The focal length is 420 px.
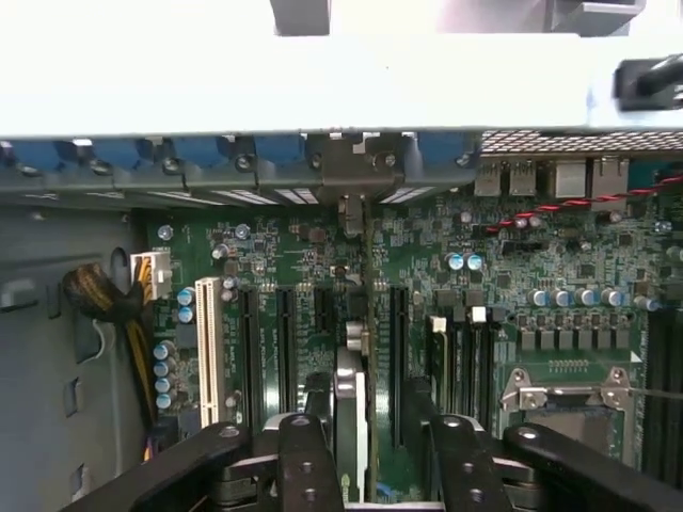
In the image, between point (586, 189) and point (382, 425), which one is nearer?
point (586, 189)

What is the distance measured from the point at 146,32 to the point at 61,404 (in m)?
0.16

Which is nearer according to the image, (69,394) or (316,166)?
(316,166)

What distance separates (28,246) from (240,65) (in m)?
0.12

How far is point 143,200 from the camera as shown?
0.535 feet

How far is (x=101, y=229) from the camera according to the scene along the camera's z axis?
19.5 centimetres

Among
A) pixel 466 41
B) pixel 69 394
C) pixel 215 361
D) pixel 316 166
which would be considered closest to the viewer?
pixel 466 41

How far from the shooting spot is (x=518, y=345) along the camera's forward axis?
9.10 inches

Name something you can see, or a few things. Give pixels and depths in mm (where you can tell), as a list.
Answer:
- gpu (350, 368)
- green motherboard (267, 256): 228 mm

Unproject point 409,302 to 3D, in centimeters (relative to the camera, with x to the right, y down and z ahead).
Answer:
(3.8, 2.2, 23.0)

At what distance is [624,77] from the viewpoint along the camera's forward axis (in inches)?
3.00

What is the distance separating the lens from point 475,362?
0.23m

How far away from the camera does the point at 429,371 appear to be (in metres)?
0.23

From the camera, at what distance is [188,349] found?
0.23 metres

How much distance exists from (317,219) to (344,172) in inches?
4.33

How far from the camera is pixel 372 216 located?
0.743ft

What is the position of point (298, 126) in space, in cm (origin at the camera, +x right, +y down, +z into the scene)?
(-0.8, -2.5, 7.7)
